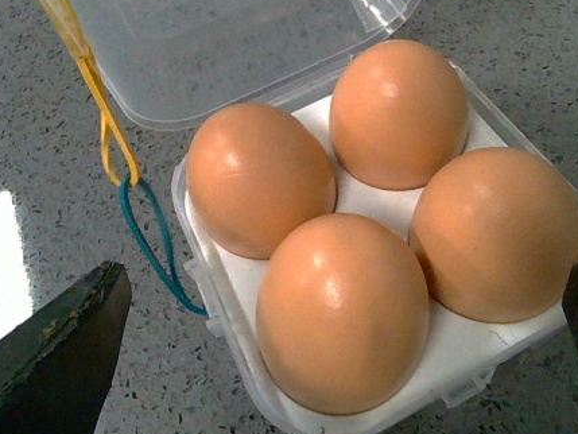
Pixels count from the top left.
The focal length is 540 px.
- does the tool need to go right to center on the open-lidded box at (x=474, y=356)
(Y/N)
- Y.
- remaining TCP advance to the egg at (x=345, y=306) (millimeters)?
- 6mm ahead.
